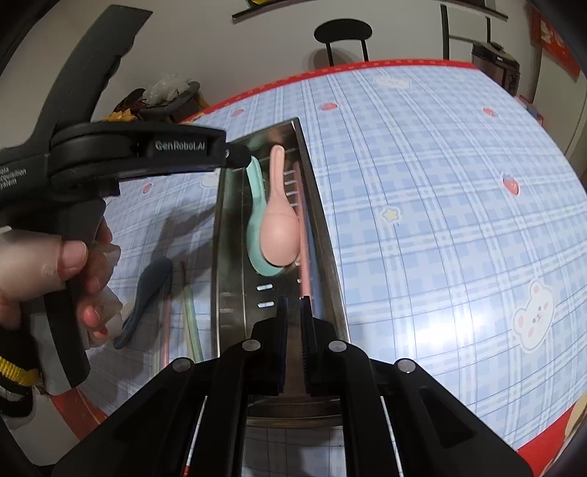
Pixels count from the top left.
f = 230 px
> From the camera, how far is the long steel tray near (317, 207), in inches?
6.5 inches
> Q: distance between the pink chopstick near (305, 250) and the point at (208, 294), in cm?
10.7 centimeters
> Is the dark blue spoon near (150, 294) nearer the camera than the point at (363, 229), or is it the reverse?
the point at (363, 229)
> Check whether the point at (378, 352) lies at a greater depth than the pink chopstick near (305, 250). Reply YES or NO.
NO
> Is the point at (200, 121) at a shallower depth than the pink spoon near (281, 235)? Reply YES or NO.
NO
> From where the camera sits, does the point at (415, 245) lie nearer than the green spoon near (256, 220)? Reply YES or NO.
YES
